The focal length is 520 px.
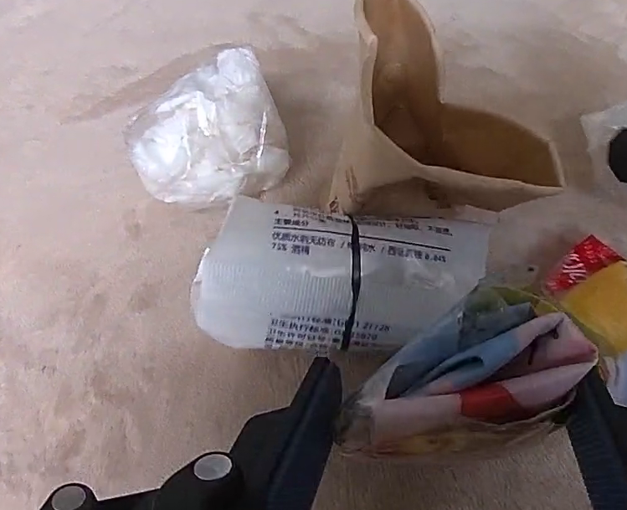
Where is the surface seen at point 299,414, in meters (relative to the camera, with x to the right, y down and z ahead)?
(-0.004, 0.029, 0.093)

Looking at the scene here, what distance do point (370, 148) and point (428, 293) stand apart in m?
0.041

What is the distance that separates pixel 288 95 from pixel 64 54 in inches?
6.18

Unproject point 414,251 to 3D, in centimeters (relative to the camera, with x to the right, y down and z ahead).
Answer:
(2.6, -0.1, 13.2)

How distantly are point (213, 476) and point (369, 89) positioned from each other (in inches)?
3.41

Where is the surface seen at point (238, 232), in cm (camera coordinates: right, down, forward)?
(-1.9, -0.5, 12.7)

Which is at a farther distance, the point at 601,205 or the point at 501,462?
the point at 601,205

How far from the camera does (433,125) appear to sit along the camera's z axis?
0.123m

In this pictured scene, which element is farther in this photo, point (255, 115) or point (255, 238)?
point (255, 115)

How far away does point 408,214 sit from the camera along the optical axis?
0.454ft

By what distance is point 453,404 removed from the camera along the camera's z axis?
0.087 meters

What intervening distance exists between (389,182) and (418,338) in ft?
0.144

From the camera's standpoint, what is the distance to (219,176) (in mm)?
174

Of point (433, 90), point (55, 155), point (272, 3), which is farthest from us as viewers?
point (272, 3)

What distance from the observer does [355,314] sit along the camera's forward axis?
13.0cm

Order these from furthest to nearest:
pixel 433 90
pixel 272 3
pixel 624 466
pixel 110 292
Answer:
1. pixel 272 3
2. pixel 110 292
3. pixel 433 90
4. pixel 624 466

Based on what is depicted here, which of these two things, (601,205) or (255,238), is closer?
(255,238)

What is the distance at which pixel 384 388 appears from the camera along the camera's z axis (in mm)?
89

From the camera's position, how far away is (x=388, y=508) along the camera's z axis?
12.3 cm

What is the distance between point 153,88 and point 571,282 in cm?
21.1

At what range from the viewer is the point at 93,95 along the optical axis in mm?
245

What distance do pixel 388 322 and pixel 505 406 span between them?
48 millimetres

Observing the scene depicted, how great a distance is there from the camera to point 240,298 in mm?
128
